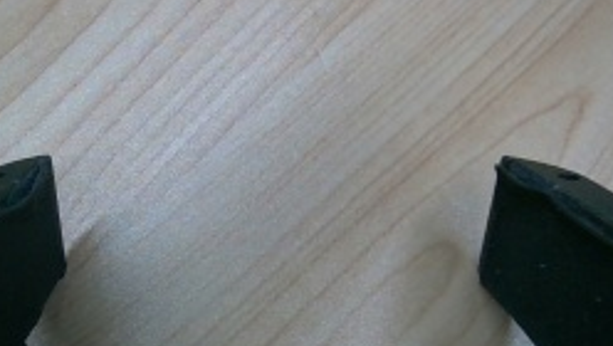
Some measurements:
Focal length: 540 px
The point at (260, 297) nearer to the lens than the point at (587, 3)?
(A) No
(B) Yes
(B) Yes
What is the true 3D distance from the point at (260, 297) to the point at (549, 206)?
(A) 2.0 in
(B) 3.0 in
(A) 2.0 in
What's the as-the-crow-flies distance from the point at (587, 3) to the point at (55, 169)?
(A) 5.2 in
(B) 8.4 in
(A) 5.2 in
Which one's further back, the point at (552, 95) or the point at (549, 206)?
(A) the point at (549, 206)
(B) the point at (552, 95)
(B) the point at (552, 95)
From where this photo was taken, how far away is the point at (196, 72)?
(A) 4.8 in
(B) 8.9 in
(A) 4.8 in
